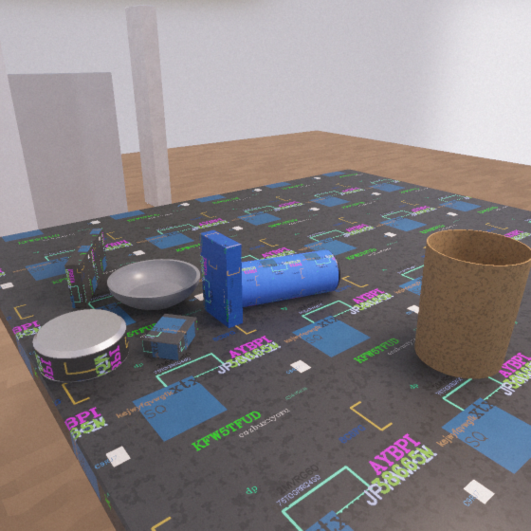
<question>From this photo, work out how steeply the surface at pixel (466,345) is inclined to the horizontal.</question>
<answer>88 degrees</answer>
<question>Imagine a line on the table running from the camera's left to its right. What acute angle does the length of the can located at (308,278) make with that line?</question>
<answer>21 degrees</answer>
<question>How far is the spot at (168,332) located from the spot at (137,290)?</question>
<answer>14 cm</answer>
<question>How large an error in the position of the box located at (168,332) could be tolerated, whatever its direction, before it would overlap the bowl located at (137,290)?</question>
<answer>2 cm</answer>
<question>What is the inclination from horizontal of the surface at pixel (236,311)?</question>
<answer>90 degrees</answer>
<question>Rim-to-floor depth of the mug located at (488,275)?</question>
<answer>11 cm</answer>
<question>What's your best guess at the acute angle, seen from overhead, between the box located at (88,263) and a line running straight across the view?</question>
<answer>84 degrees</answer>
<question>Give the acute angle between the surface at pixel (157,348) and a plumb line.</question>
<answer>0 degrees</answer>
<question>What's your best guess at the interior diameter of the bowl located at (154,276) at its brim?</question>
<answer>10 cm</answer>
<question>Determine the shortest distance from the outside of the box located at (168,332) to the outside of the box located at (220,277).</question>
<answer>3 cm</answer>
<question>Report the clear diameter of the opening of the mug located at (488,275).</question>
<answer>9 cm</answer>
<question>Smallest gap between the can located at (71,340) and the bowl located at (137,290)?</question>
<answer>4 cm</answer>
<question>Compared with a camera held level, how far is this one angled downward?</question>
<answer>24 degrees</answer>
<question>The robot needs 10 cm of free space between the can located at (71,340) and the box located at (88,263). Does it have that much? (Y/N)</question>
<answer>N</answer>
